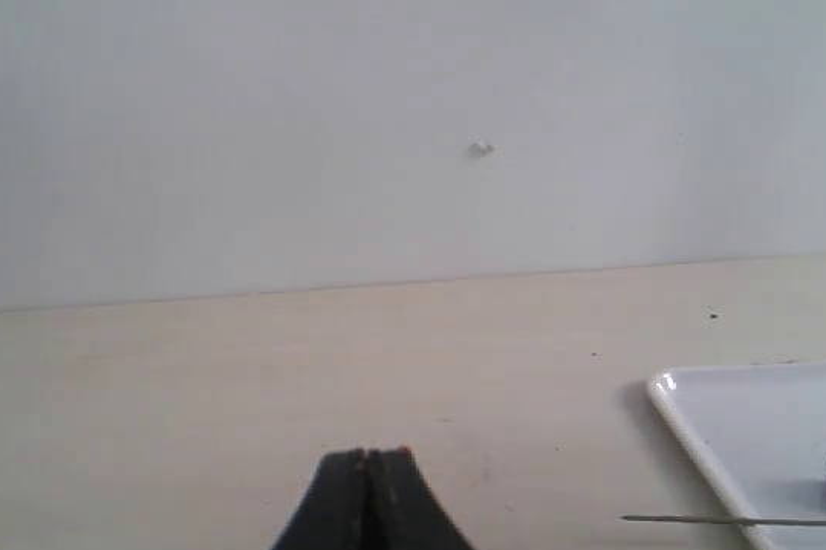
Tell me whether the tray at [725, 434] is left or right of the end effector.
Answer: right
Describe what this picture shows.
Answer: A pale wooden surface against a plain light wall, with part of a white tray and a thin stick at the lower right and the dark tips of a gripper at the bottom.
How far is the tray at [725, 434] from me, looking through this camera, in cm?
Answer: 47.5 centimeters
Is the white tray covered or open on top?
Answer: The tray is open on top.
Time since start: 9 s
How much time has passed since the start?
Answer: 9 seconds
